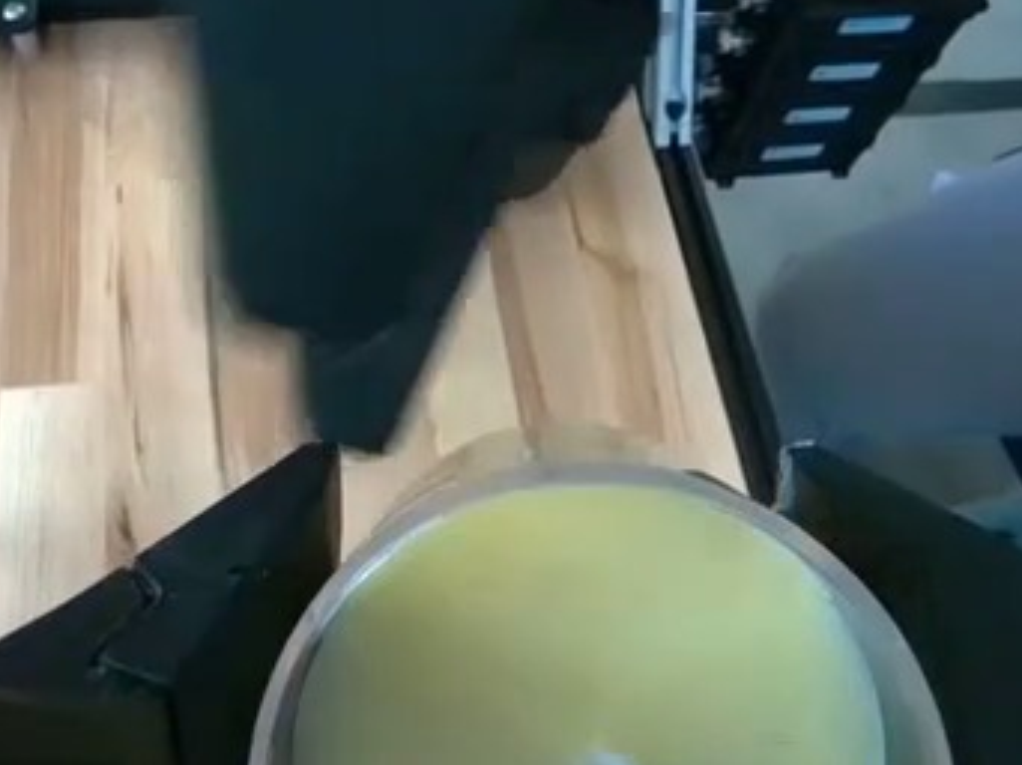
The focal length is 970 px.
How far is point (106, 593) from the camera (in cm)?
7.3
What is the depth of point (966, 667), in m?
0.07
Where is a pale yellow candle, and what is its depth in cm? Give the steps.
Position in the image: (590, 706)
Endpoints: (306, 679), (871, 679)
Size in pixels = 871 − 306 = 565 px
Physical size ≈ 4.1 cm
Distance = focal length × physical size ÷ size in pixels = 970 × 4.1 ÷ 565 = 7.0 cm
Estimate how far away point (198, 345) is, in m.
0.43
